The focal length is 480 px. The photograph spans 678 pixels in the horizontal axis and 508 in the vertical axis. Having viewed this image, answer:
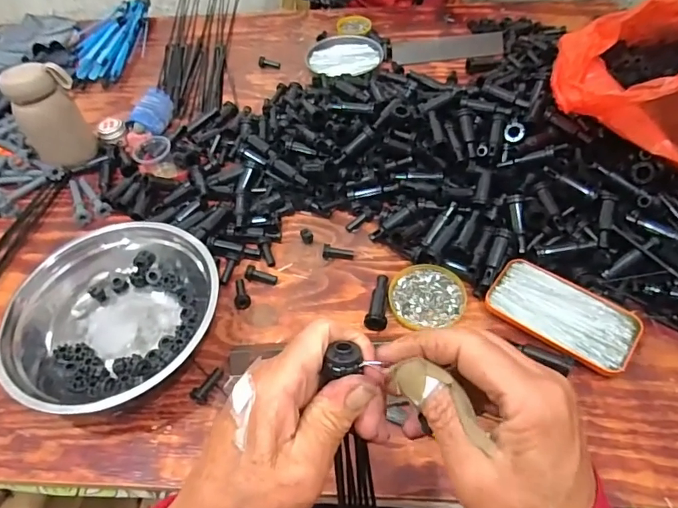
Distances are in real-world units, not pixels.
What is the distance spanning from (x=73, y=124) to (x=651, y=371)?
799mm

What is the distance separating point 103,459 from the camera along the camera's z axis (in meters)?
0.465

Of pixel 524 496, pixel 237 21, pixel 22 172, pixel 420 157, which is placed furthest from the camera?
pixel 237 21

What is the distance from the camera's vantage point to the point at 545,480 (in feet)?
0.679

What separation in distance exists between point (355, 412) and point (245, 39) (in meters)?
0.897

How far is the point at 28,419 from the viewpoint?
494 millimetres

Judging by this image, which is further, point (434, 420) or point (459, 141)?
point (459, 141)

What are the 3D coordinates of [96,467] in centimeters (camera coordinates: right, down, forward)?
(-23.3, 20.5, 46.1)

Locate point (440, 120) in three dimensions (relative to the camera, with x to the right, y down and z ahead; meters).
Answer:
(0.136, -0.179, 0.645)

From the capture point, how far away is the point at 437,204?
59.2 cm

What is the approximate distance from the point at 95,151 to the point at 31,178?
97 mm

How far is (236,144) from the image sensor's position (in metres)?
0.725

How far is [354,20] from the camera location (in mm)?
952

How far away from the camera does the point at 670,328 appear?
50.1 cm

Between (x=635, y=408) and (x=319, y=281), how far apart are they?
13.58 inches

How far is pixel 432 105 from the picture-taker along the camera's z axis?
2.120ft

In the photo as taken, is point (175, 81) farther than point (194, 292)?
Yes

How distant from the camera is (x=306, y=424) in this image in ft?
0.796

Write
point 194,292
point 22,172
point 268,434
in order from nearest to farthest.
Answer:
point 268,434 < point 194,292 < point 22,172

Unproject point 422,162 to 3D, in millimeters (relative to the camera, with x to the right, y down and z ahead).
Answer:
(110, -121, 634)

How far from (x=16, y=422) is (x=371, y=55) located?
76.4 cm

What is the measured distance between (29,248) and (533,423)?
0.655 metres

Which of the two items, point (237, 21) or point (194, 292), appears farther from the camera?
point (237, 21)
